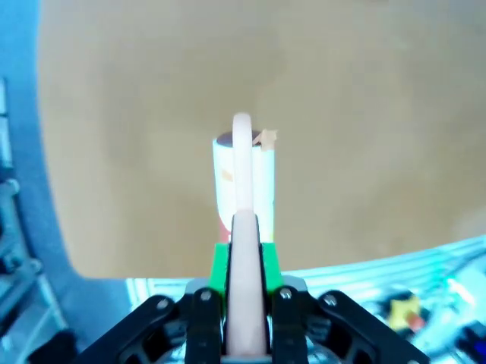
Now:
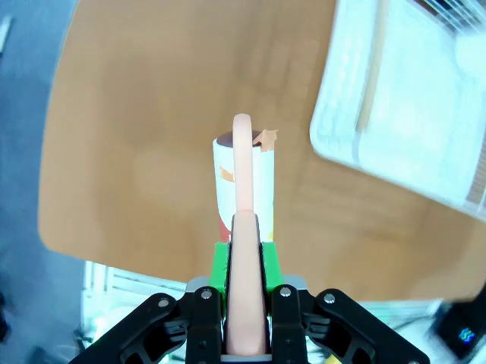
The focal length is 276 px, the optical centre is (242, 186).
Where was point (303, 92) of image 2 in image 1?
[267, 62]
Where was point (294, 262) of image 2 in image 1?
[315, 231]
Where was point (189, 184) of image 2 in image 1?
[186, 185]
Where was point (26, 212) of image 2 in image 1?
hidden
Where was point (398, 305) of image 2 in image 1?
[449, 247]
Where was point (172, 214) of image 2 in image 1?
[181, 217]
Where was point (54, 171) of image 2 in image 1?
[68, 208]
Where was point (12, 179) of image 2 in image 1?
[55, 223]
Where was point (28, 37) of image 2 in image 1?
[26, 93]
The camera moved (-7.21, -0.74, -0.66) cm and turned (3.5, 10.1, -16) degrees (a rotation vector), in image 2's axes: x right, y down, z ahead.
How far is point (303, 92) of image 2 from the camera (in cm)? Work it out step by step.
Match in image 1: (267, 62)
Lens distortion: too large to triangulate
Depth by eye ≈ 36.7 cm
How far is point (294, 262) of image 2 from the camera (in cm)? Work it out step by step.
Match in image 1: (315, 231)
Lens distortion: small
With the camera's turn undone = (315, 231) rotated by (-3.5, -10.1, 16) degrees = (249, 258)
Shift in x = 249 - 294 = -45 px
Pixels from centre = 249 - 242 = 7 px
Depth = (focal length × move right - pixels from centre × move ahead) / shift = (276 × (-7.21) - 7 × (-0.66)) / (-45) = (-1989.96 - (-4.62)) / (-45) = -1985.34 / (-45) = 44.1 cm
